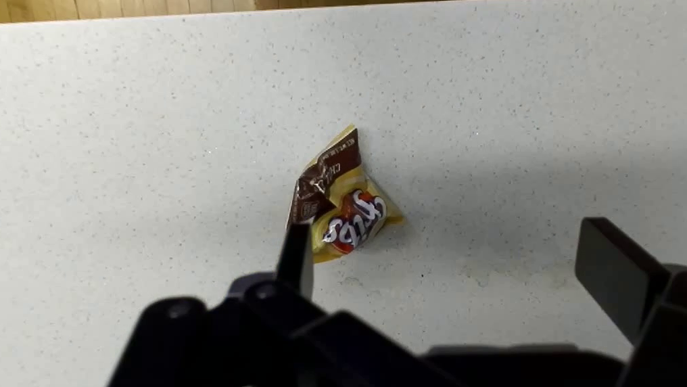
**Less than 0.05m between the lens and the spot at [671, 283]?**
no

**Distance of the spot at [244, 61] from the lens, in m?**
About 0.488m from the camera.

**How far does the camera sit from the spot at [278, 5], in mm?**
Roughly 1299mm.

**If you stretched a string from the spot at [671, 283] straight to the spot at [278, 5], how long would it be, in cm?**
About 132.2cm, straight-line.

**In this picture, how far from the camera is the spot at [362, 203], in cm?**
It's roughly 48.7cm from the lens.

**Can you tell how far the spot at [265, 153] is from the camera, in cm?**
It's 51.5cm away.

